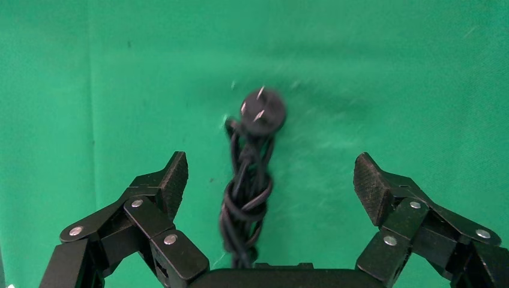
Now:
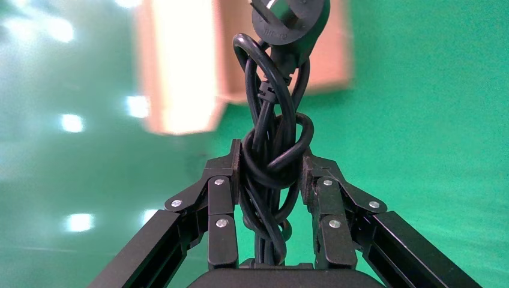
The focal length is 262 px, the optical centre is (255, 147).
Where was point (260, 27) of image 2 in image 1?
moved
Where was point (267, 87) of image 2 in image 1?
moved
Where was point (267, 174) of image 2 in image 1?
moved
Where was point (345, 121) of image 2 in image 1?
out of view
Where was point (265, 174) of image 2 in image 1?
moved
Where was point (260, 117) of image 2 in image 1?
moved
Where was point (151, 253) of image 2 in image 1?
on the gripper
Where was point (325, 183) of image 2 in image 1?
on the gripper
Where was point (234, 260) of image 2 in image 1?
on the gripper
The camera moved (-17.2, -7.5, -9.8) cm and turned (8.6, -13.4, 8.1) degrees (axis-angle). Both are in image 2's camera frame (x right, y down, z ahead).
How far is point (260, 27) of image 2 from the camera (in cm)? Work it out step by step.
Same point in image 1: it moved, so can't triangulate
Depth by eye ≈ 13.1 cm
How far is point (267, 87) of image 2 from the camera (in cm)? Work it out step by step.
Same point in image 1: it moved, so can't triangulate
Depth by eye ≈ 13.9 cm
